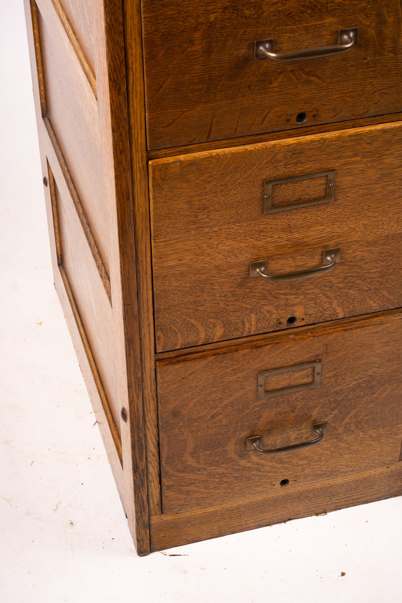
Question: How far away from the viewer does the curved metal handle at column 307, row 52 sit? In metres, please.
Answer: Approximately 1.36 m.

Question: Length of the curved metal handle at column 307, row 52 (longest side)? In metres, please.
Answer: Somewhere around 0.11 m.

Question: Need the brass label holder at column 299, row 203's length. In metres, please.
Answer: That's around 0.09 m.

